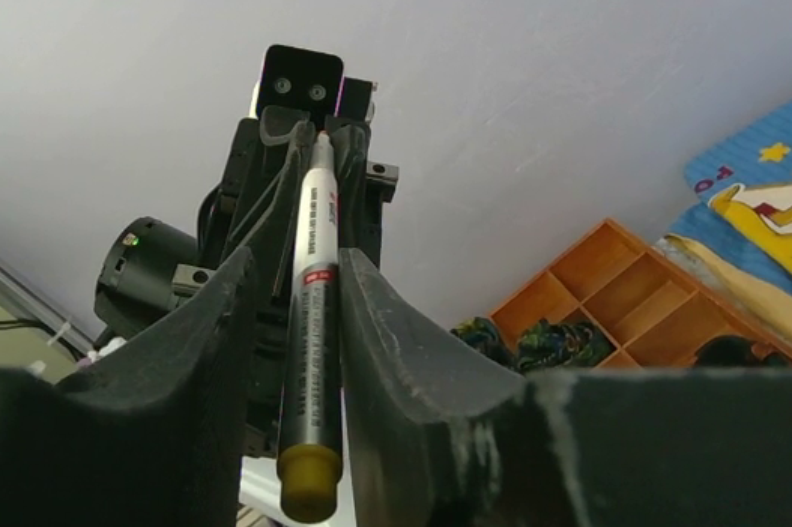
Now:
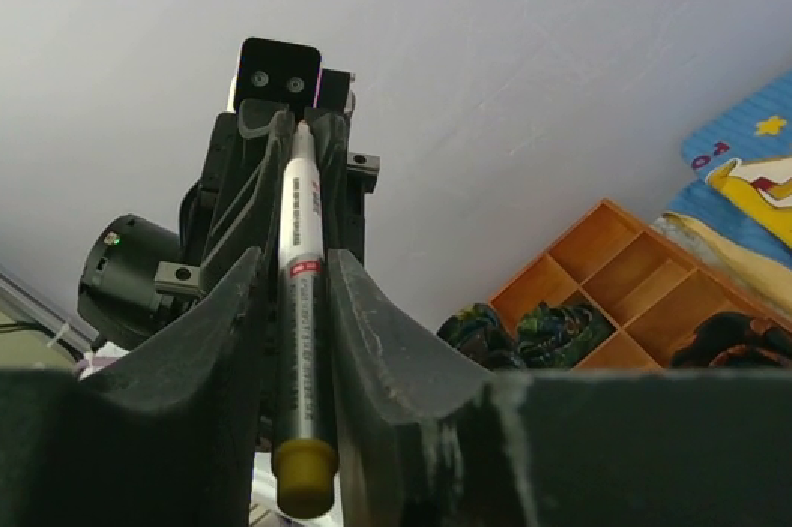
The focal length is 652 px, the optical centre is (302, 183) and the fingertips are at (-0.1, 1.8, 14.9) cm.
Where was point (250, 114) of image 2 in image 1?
[271, 121]
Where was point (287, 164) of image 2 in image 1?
[306, 174]
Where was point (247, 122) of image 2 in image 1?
[268, 129]
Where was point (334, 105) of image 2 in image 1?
[355, 115]
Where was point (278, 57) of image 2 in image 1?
[301, 65]
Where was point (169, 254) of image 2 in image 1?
[187, 257]
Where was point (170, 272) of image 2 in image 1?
[188, 275]
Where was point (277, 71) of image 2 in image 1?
[299, 78]
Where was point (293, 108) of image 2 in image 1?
[314, 118]
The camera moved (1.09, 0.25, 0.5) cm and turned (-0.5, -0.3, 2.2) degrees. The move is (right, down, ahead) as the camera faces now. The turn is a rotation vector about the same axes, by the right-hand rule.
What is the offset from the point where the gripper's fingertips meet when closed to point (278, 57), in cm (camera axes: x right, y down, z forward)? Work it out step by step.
In image 1: (301, 65)
Lens distortion: small
With the camera's turn undone = (301, 65) rotated by (0.5, 0.3, -2.2) degrees = (300, 59)
Shift in x = 300 - 278 = 22 px
Pixels from centre = 300 - 302 = -2 px
Depth = (focal length × move right - pixels from centre × move ahead) / shift = (652 × 1.09 - (-2) × 0.5) / 22 = (710.68 - (-1)) / 22 = 711.68 / 22 = 32.3 cm
Right of the camera = (x - centre x) × depth / focal length = (278 - 302) × 32.3 / 652 = -1.2 cm
Down from the camera = (y - centre y) × depth / focal length = (57 - 183) × 32.3 / 652 = -6.2 cm
Offset = (right, down, depth) - fingertips = (-1.2, -6.2, 32.3) - (-0.1, 1.8, 14.9) = (-1.1, -8.0, 17.4) cm
Between the fingers? no
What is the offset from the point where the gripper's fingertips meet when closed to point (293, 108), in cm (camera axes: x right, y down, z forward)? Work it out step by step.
In image 1: (314, 118)
Lens distortion: small
With the camera's turn undone = (314, 118) rotated by (0.5, 0.3, -2.2) degrees = (315, 112)
Shift in x = 315 - 293 = 22 px
Pixels from centre = 315 - 302 = 13 px
Depth = (focal length × move right - pixels from centre × move ahead) / shift = (652 × 1.09 - 13 × 0.5) / 22 = (710.68 - 6.5) / 22 = 704.18 / 22 = 32.0 cm
Right of the camera = (x - centre x) × depth / focal length = (293 - 302) × 32.0 / 652 = -0.4 cm
Down from the camera = (y - centre y) × depth / focal length = (108 - 183) × 32.0 / 652 = -3.7 cm
Offset = (right, down, depth) - fingertips = (-0.4, -3.7, 32.0) - (-0.1, 1.8, 14.9) = (-0.3, -5.5, 17.1) cm
Between the fingers? no
